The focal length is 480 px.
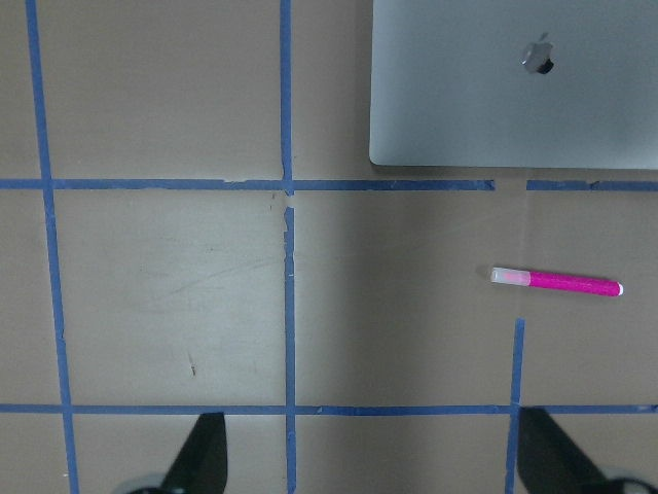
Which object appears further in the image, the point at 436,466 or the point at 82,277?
the point at 436,466

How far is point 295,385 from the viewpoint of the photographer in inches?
20.69

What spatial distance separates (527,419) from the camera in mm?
130

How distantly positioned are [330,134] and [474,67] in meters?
0.149

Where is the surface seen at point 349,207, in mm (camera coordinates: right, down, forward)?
(12, -39, 486)

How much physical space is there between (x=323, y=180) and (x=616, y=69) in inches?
11.66

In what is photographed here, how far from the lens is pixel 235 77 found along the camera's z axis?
0.459 metres

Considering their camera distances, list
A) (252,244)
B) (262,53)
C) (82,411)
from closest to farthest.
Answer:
(262,53) < (252,244) < (82,411)

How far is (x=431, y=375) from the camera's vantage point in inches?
20.61

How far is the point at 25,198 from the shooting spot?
483 mm

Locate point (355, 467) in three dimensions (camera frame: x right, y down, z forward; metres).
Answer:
(0.020, 0.252, 0.546)

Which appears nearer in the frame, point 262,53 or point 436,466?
point 262,53

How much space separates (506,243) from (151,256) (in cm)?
36.5

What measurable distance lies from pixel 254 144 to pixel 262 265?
4.80 inches

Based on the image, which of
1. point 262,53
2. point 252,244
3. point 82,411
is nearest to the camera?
point 262,53

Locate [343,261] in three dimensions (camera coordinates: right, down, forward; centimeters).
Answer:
(0.7, 1.7, 49.7)

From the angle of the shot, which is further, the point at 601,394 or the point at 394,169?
the point at 601,394

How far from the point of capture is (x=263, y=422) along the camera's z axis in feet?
1.750

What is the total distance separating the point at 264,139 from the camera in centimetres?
47.2

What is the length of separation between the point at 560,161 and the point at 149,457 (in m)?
0.543

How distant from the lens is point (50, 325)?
0.511m

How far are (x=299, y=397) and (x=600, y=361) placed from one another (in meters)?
0.330

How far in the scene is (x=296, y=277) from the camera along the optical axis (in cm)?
50.1
